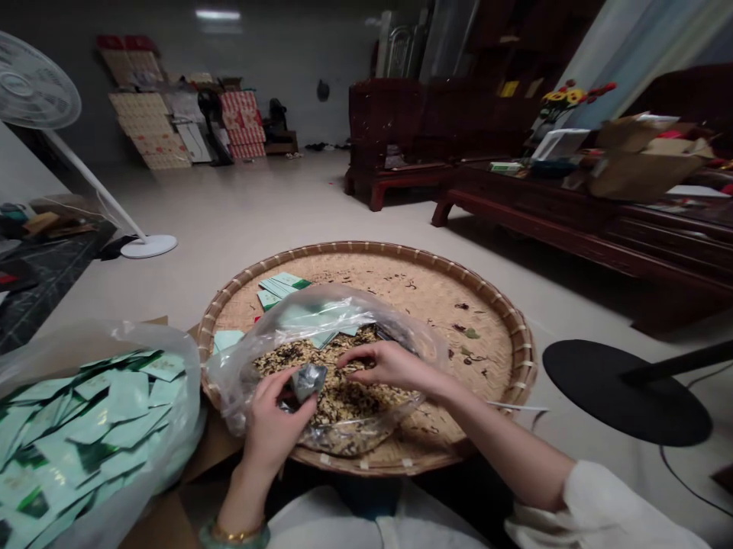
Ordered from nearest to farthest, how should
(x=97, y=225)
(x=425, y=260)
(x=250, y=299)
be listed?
(x=250, y=299), (x=425, y=260), (x=97, y=225)

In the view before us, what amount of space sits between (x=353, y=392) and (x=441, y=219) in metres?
1.86

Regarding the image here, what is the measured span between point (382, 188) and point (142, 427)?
208.3 cm

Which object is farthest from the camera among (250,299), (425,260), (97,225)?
(97,225)

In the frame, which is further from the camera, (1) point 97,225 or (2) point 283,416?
(1) point 97,225

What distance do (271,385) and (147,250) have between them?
1.90 m

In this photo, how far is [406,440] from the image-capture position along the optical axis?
0.38 meters

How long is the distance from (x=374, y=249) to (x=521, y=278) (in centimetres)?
118.1

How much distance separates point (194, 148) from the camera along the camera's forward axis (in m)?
3.48

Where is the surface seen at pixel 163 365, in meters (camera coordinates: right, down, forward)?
(-0.417, 0.251, 0.424)

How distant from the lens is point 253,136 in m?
3.97

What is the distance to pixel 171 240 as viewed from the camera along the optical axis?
1480 mm

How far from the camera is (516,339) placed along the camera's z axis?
0.53m

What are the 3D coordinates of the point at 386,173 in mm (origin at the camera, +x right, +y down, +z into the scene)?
(140, -1037, 1901)

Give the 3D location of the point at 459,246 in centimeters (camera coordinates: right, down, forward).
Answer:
(62.7, -26.2, 180.8)

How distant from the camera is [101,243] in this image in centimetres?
146.7

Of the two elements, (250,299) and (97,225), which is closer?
(250,299)

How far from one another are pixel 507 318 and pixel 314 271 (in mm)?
507

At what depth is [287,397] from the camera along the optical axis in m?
0.36

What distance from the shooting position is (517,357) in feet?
1.63

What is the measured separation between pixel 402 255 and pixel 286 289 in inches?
14.93

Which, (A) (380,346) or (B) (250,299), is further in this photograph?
(B) (250,299)

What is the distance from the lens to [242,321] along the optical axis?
0.56 m
